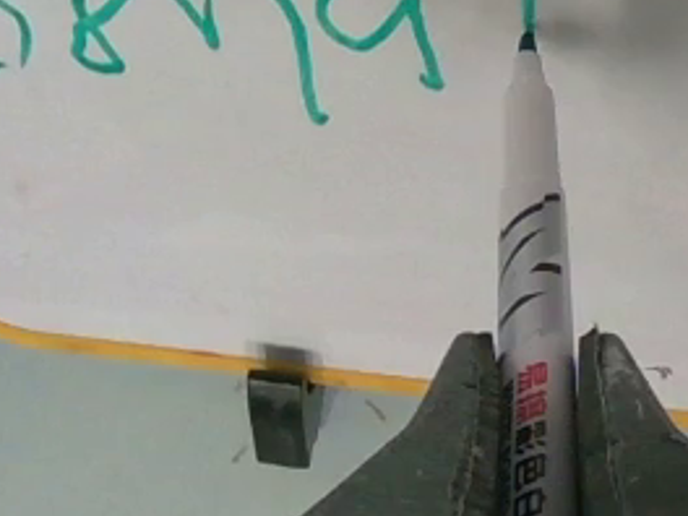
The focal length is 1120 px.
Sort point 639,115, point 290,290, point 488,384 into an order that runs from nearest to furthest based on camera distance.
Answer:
point 488,384 → point 639,115 → point 290,290

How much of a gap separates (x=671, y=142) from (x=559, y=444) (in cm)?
11.0

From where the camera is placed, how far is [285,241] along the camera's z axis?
242mm

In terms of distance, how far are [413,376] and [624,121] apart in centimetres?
9.4

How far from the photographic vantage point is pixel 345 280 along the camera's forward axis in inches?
9.74

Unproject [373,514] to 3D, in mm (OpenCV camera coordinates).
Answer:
(3, 20, 88)

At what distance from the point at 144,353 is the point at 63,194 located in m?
0.05

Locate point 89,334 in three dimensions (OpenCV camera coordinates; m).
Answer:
(-0.059, 0.018, 0.283)

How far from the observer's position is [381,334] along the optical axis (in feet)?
0.85

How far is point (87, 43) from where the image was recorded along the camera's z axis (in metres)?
0.21

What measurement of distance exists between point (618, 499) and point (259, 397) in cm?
19.0

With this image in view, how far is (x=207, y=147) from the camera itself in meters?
0.23

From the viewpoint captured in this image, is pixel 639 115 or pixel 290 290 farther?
pixel 290 290

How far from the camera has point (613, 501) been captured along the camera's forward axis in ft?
0.28

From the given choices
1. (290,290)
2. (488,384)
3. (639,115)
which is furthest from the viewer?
(290,290)

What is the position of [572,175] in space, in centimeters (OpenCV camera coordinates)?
(4.4, -1.6, 20.9)

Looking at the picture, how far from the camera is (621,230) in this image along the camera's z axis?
0.710ft

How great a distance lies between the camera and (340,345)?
0.26 m

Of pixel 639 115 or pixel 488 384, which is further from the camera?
pixel 639 115

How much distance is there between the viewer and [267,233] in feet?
0.79

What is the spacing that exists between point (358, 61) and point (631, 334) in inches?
3.43

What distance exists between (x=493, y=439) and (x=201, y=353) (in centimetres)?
18.2
